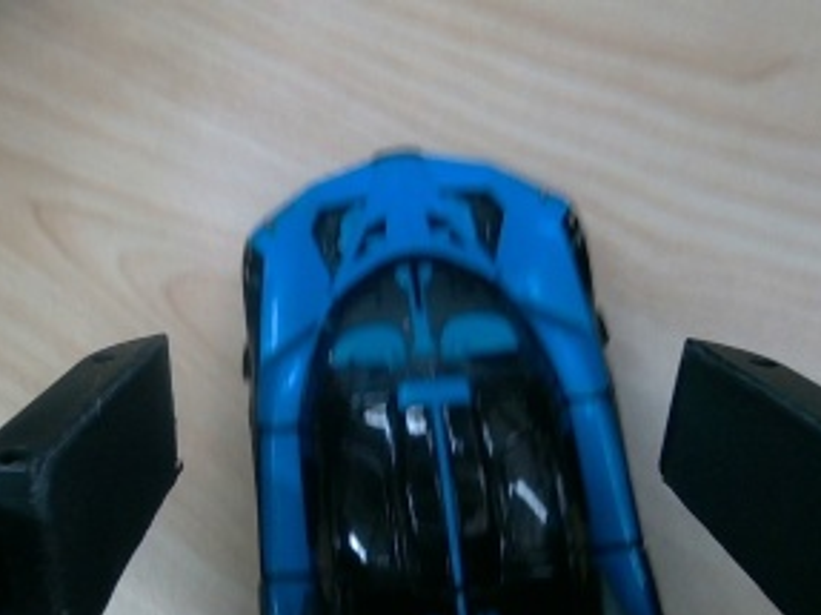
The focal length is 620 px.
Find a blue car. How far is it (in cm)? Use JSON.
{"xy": [456, 573], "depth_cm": 7.8}
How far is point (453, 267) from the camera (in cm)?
11.7
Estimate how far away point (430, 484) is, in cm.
8.2
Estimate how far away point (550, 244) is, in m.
0.119
